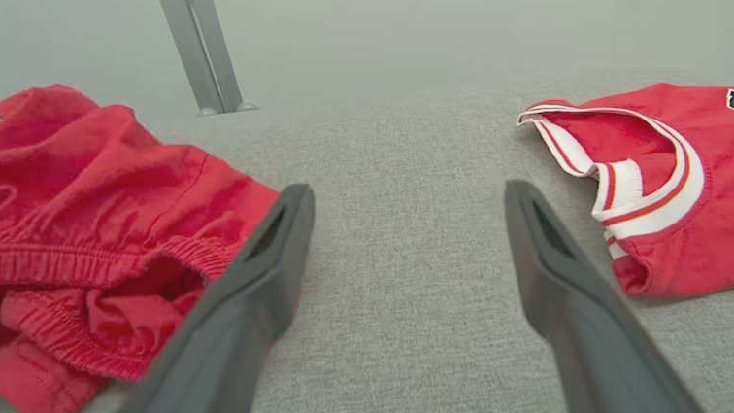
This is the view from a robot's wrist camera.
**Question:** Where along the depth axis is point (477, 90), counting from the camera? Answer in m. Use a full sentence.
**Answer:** From the viewpoint of this photo, point (477, 90) is 0.457 m away.

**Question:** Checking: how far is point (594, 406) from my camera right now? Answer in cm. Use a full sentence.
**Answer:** Point (594, 406) sits 6.5 cm from the camera.

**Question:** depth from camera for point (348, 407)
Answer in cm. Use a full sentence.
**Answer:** Measured from the camera, point (348, 407) is 21.2 cm away.

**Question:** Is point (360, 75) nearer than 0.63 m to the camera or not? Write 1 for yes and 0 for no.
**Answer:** 0

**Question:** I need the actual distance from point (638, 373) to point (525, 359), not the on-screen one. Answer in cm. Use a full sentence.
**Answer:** The distance separating point (638, 373) and point (525, 359) is roughly 16.4 cm.

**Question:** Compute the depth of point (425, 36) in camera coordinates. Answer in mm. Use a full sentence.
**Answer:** The depth of point (425, 36) is 756 mm.

